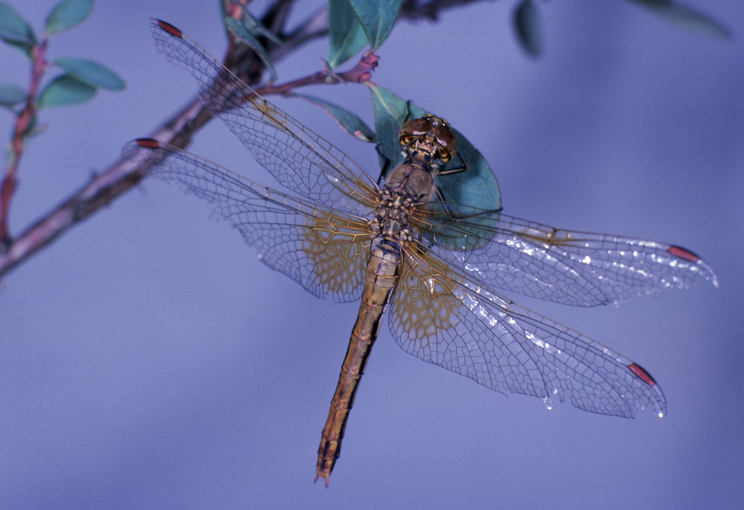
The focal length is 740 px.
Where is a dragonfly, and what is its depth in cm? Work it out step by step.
Position in the image: (419, 257)
Edge pixels: (133, 141), (664, 400)
Size in the image = √((664 − 133)² + (400 − 141)²) = 591 px
Actual size ≈ 5.3 cm
Distance = focal length × actual size / size in the image = 740 × 5.3 / 591 = 6.6 cm
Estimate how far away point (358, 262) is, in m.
0.07
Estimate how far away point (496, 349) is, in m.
0.07
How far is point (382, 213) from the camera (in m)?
0.07
